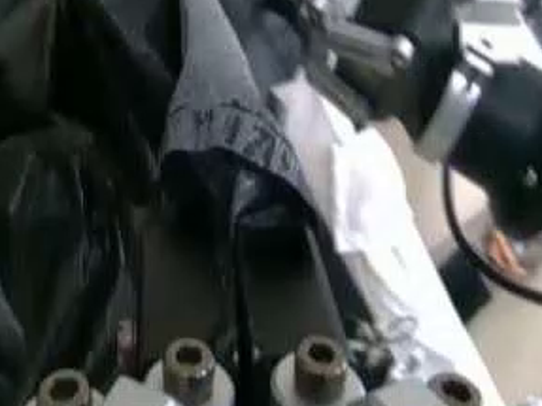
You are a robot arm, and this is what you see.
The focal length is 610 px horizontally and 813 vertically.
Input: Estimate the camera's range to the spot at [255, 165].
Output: 0.124 metres.
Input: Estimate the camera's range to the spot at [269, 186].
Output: 0.126 metres.
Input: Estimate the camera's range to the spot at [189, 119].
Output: 0.127 metres.
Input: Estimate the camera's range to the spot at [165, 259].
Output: 0.116 metres.
